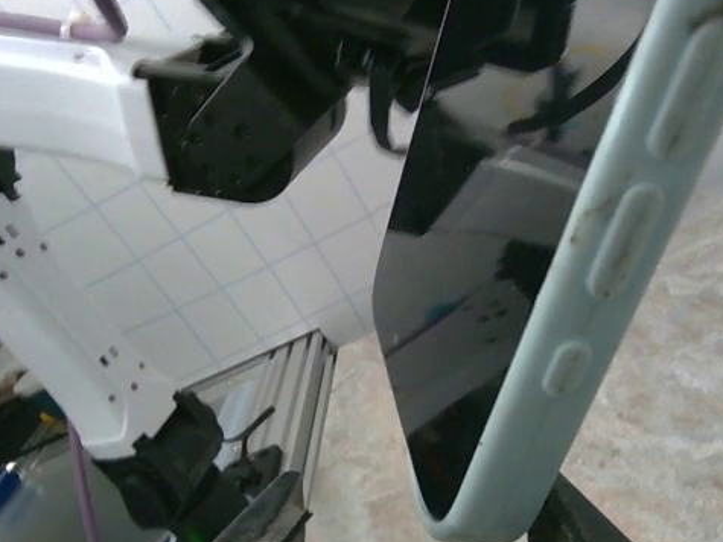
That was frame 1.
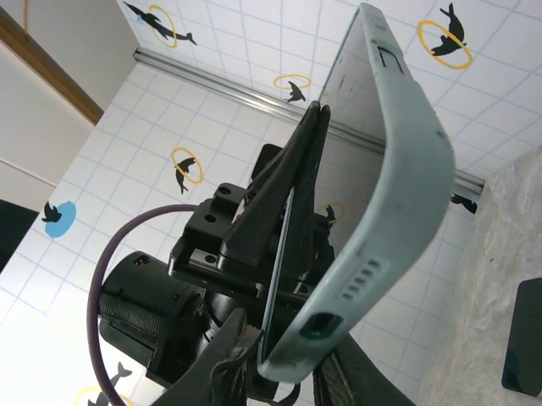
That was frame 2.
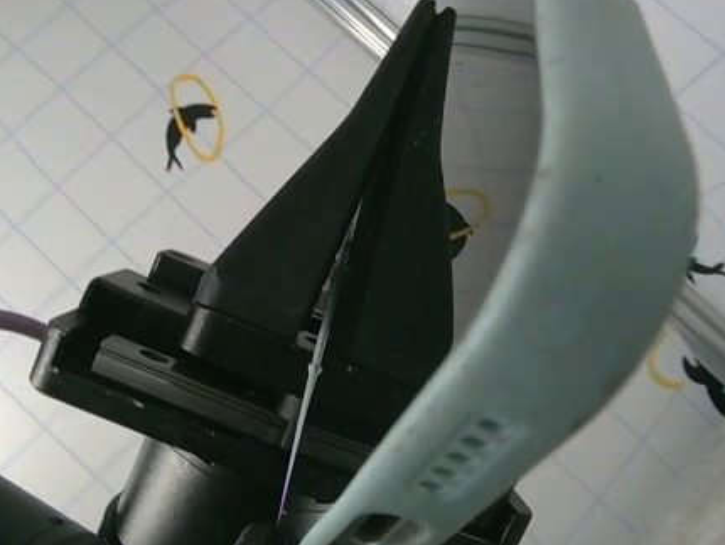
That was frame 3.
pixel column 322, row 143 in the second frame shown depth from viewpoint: 14.8 cm
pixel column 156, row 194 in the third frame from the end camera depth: 73.3 cm
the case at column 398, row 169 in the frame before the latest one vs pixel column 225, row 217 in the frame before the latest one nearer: The case at column 398, row 169 in the frame before the latest one
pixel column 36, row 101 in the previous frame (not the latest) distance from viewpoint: 183.2 cm
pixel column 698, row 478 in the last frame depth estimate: 67.5 cm
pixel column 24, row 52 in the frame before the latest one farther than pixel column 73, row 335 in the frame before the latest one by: 86.2 cm
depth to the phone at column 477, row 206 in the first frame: 8.2 cm
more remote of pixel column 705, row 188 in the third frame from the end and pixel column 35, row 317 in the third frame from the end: Pixel column 705, row 188 in the third frame from the end
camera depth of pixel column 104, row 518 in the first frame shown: 68.3 cm
